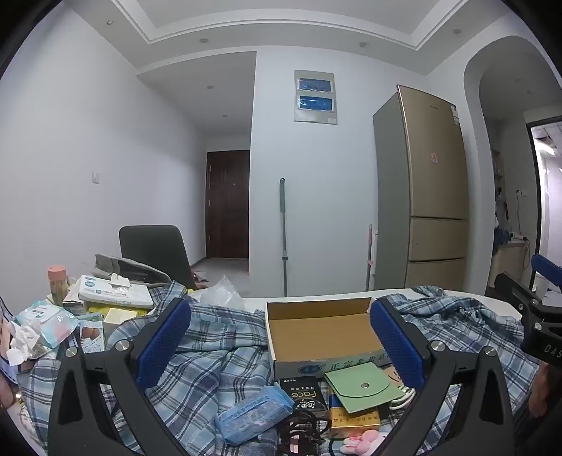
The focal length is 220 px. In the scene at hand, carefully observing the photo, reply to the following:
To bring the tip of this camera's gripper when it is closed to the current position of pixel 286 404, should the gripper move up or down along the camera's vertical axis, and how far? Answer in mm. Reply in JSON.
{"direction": "down", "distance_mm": 128}

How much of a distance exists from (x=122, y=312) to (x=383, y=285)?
150.7 centimetres

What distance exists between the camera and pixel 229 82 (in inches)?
75.96

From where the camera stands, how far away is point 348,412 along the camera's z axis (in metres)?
0.153

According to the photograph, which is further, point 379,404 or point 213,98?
point 213,98

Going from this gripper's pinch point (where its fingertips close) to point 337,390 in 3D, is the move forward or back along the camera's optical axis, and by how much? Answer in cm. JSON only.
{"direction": "forward", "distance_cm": 6.4}

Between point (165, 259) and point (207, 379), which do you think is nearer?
point (207, 379)

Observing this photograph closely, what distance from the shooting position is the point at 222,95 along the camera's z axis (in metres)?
2.245

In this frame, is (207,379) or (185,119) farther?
(185,119)

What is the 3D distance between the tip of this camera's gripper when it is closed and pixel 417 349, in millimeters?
87

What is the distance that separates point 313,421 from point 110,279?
512 mm

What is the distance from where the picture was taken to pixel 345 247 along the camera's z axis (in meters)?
1.518

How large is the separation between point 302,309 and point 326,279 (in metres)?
1.160

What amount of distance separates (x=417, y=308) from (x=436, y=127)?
3.867 feet

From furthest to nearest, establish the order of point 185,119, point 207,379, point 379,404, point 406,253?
point 185,119
point 406,253
point 207,379
point 379,404

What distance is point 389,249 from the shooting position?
51.53 inches

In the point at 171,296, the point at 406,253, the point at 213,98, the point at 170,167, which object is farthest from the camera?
the point at 170,167

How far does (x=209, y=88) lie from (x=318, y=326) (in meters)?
2.674

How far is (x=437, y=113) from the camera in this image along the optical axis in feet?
3.039

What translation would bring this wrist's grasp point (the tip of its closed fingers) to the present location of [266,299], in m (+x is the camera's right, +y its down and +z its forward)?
(-0.038, 0.131, 0.421)

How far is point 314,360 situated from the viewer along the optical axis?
9.43 inches

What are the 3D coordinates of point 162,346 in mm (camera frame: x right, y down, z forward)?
(-47, 43, 68)

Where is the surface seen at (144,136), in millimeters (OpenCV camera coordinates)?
(-1489, -1104, 1833)

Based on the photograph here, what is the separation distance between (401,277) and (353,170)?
82.7 cm

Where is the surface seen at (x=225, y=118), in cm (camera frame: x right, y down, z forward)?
(-89.2, -191.1, 301.4)

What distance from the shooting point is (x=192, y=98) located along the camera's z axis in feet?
7.264

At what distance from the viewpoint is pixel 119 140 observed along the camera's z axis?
142.1 centimetres
